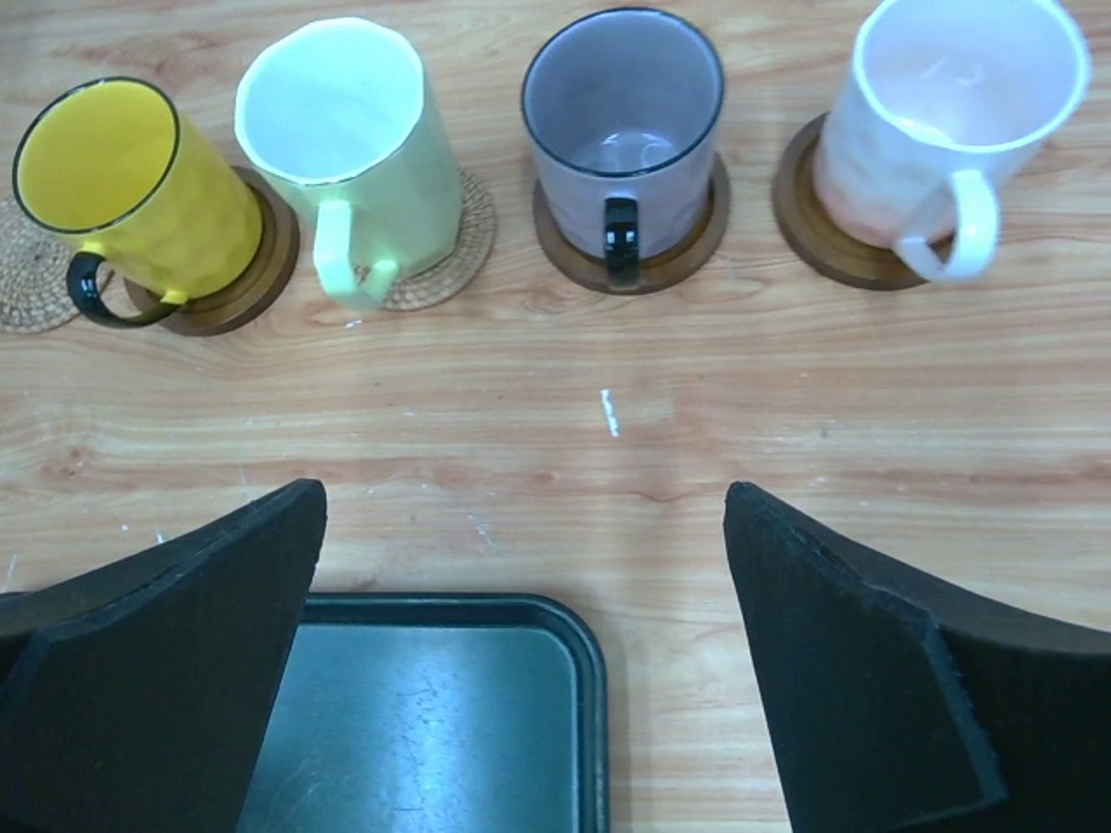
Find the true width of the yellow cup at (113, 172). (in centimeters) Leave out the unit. 8.5
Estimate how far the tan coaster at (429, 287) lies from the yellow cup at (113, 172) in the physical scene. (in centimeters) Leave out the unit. 18.0
